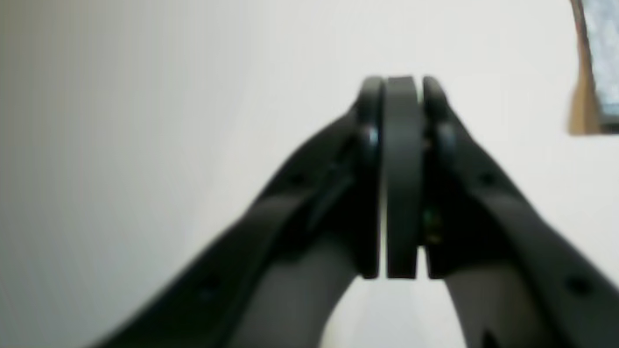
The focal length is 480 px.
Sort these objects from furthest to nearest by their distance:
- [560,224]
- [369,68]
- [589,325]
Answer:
[369,68] > [560,224] > [589,325]

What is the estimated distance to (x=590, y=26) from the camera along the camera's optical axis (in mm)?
169

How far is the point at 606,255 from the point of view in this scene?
149 mm

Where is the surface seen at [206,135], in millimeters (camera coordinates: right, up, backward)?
(-54, 22, -274)

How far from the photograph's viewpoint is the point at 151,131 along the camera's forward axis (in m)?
0.300

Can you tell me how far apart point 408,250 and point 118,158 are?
0.824 ft

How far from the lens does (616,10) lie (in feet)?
0.541

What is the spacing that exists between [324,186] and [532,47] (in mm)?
143

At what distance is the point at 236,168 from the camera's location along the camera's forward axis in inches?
10.01

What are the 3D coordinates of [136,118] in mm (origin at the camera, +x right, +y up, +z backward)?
(-103, 35, -312)

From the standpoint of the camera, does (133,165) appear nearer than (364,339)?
No

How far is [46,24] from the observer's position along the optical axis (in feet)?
1.402

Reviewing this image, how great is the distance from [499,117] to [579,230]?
0.176ft

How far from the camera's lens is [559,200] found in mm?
162

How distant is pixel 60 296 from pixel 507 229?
0.281m

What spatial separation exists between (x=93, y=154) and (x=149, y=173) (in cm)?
5.8

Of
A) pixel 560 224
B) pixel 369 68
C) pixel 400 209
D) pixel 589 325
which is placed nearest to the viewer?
pixel 589 325

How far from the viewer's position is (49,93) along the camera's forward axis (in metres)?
0.382

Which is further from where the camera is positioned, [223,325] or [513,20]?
[513,20]

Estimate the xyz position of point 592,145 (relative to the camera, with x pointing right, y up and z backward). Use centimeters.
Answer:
(10.4, 1.0, -16.0)

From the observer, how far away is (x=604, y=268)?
148mm

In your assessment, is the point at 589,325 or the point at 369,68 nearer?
the point at 589,325

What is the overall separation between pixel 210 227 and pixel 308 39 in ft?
0.357
